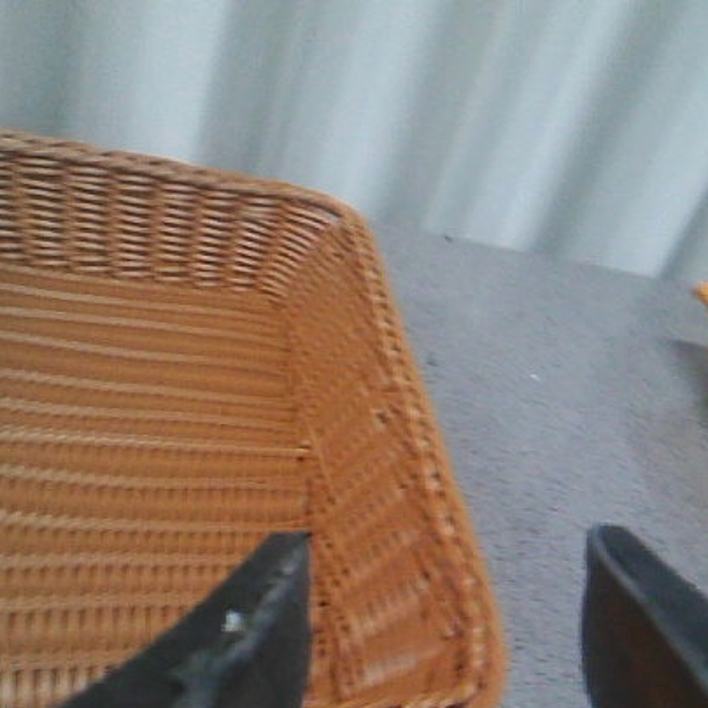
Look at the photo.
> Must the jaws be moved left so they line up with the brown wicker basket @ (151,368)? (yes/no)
yes
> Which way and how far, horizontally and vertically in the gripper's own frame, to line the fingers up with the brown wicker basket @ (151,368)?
It's 13.1 cm left and 6.0 cm down.
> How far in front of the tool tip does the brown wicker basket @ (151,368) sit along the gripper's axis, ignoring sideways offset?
Estimated 27.9 cm.
